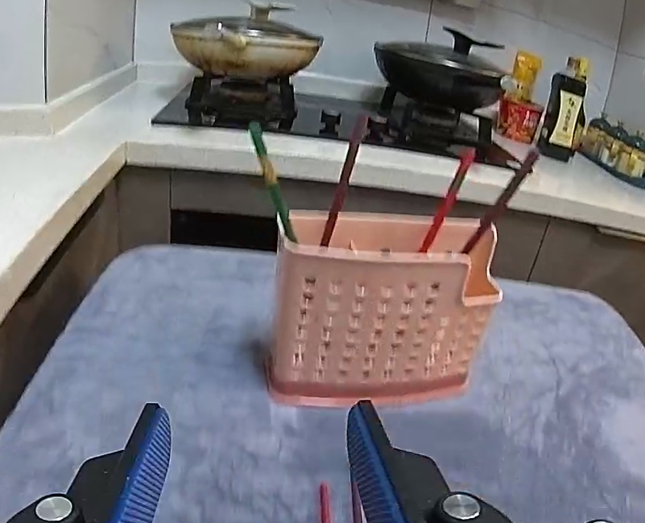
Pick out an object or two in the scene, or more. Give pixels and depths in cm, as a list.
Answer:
- blue-grey fleece cloth (537,404): 43.4 cm

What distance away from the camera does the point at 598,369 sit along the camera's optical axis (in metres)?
0.498

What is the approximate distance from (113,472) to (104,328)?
398 millimetres

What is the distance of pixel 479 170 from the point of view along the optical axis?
0.896m

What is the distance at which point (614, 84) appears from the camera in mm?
1325

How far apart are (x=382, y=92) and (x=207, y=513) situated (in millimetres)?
1213

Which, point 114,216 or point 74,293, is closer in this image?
point 74,293

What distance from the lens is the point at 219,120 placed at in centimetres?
88.9

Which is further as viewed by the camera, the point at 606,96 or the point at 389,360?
the point at 606,96

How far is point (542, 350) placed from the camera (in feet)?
1.686

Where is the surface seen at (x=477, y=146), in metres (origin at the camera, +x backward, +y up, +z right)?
(-1.040, 0.254, 0.345)

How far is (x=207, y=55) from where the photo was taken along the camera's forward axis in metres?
0.876

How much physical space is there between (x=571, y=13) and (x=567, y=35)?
2.86 inches

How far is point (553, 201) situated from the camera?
871mm

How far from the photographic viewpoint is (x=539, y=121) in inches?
48.12

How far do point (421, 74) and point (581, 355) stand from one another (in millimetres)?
659

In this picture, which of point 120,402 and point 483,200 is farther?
point 483,200

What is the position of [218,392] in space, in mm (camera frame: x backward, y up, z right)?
(-397, -109, -85)
